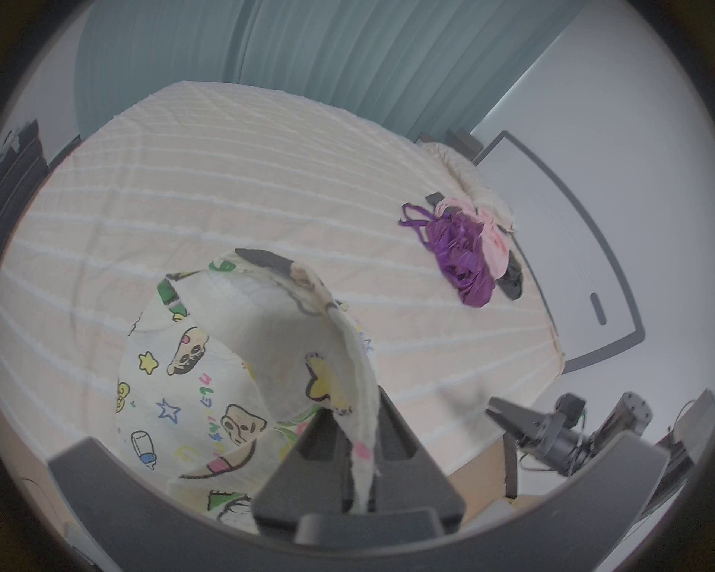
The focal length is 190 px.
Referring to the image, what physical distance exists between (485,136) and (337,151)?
1.399m

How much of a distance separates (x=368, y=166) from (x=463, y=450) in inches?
29.42

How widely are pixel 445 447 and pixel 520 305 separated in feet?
2.079

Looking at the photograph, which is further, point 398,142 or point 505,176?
point 505,176

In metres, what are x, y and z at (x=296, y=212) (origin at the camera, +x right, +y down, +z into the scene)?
(-0.111, -0.135, 0.333)

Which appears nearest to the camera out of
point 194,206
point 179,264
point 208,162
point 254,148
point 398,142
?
point 179,264

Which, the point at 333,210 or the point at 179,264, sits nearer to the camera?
the point at 179,264

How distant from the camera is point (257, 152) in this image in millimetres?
369

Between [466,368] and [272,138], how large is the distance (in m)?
0.729

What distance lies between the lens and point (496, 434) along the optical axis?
0.293 meters

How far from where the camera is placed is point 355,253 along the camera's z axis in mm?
345

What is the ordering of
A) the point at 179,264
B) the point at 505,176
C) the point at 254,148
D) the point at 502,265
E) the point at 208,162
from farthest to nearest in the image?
the point at 505,176, the point at 502,265, the point at 254,148, the point at 208,162, the point at 179,264

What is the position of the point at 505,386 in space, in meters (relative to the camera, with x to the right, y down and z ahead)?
(0.364, 0.246, 0.367)

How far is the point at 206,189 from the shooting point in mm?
270

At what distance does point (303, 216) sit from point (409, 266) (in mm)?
233

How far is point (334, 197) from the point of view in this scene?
1.312 feet

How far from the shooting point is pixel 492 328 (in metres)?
0.442

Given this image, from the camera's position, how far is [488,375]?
35.8 cm

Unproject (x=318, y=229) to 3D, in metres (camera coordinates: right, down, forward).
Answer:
(-0.068, -0.103, 0.337)

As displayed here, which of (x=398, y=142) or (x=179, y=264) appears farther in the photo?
(x=398, y=142)

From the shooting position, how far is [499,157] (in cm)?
97.8

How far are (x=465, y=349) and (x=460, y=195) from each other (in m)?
0.758

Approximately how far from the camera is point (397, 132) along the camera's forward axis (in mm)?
1193
